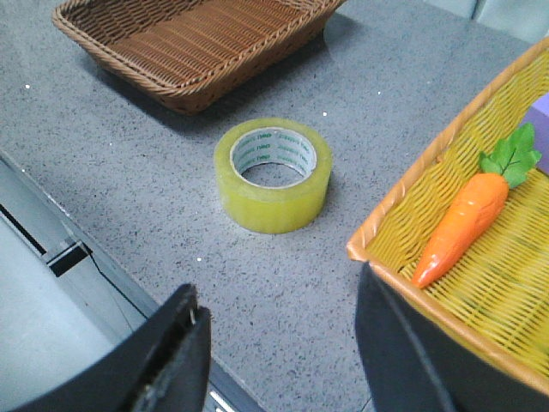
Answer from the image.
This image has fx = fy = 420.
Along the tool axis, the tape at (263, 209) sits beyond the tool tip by 245 mm.
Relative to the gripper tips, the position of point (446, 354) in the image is lower.
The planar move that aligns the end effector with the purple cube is 251 mm to the right and 3 mm up.
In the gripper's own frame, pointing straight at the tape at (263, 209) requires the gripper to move down.
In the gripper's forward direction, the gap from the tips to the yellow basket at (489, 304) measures 200 mm.
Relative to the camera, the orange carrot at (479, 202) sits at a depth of 374 mm.
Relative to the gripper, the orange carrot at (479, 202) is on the right.
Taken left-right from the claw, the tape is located 12 mm to the left.
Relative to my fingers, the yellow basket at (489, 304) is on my right.
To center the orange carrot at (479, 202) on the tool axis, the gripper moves 177 mm to the right and 65 mm down.
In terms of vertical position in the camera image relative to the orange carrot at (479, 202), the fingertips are further down.
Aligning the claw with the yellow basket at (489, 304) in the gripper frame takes 174 mm to the right and 135 mm down.
